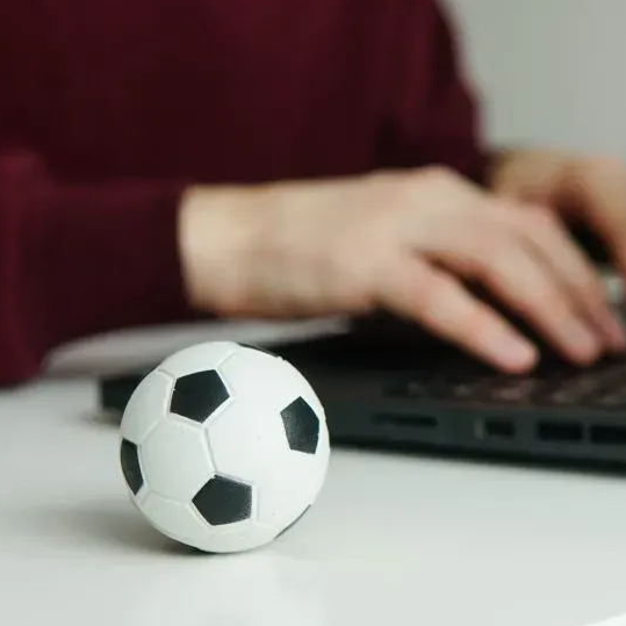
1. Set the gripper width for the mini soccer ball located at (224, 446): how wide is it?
approximately 65 mm
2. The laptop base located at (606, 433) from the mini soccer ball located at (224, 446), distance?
approximately 146 mm
